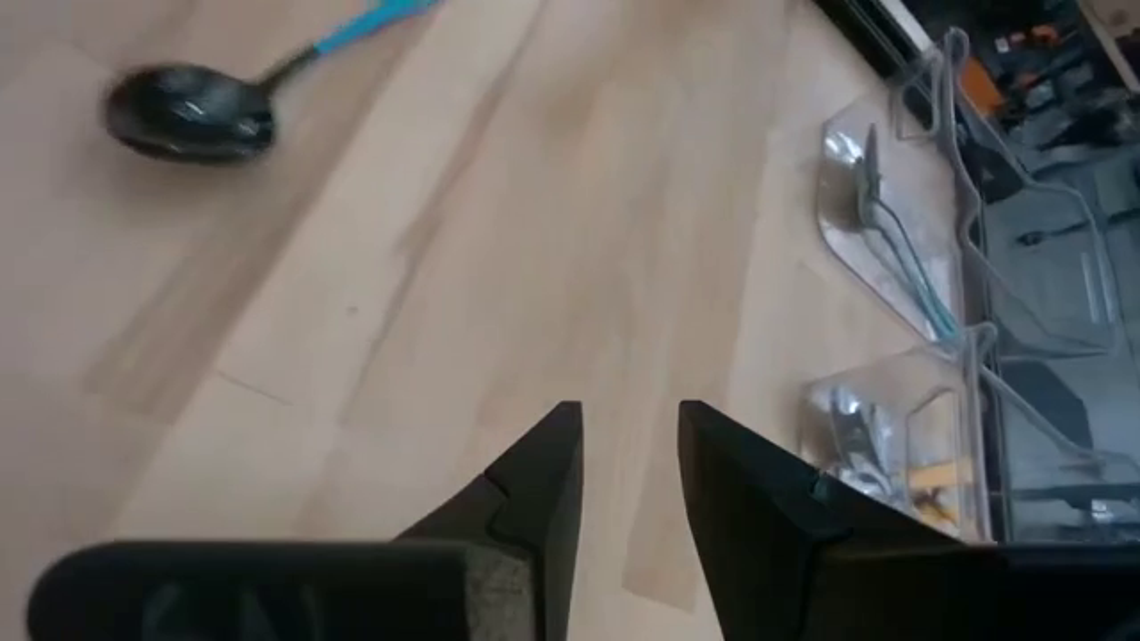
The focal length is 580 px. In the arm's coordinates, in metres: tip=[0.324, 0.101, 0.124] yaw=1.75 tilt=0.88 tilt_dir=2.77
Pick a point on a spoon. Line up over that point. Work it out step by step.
Spoon: pixel (187, 114)
Going straight down, the gripper lands at: (409, 479)
Gap right in the picture ≈ -0.092 m
Gap up in the picture ≈ 0.104 m
Picture right, in the arm's axes = (cos(yaw), sin(yaw)) = (cos(1.75), sin(1.75)) = (-0.178, 0.984)
Picture up, in the arm's axes = (-sin(yaw), cos(yaw)) = (-0.984, -0.178)
Move = gap right × picture right + gap up × picture up = -0.092 × (-0.178, 0.984) + 0.104 × (-0.984, -0.178) = (-0.086, -0.109) m
New position = tip + move = (0.324, 0.101) + (-0.086, -0.109) = (0.238, -0.008) m
Distance to move = √((-0.086)² + (-0.109)²) = 0.139 m
Lined up to begin with (within 0.02 m)? 0.139 ≥ 0.02, so no
